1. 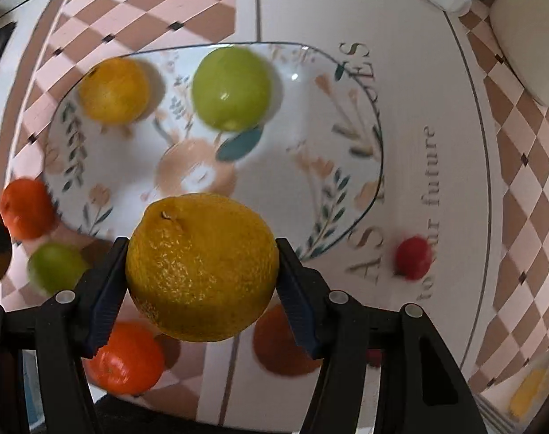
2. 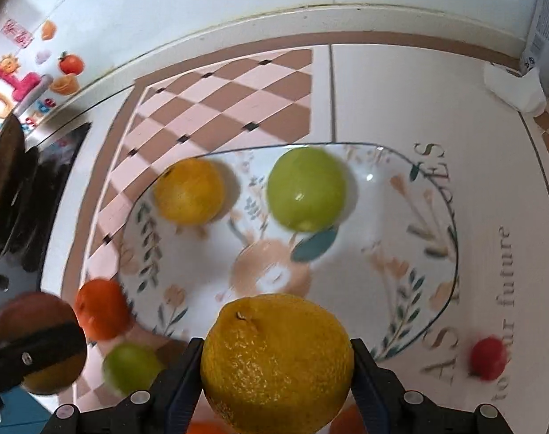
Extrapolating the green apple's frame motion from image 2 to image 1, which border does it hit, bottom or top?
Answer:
top
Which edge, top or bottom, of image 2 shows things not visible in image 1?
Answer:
top
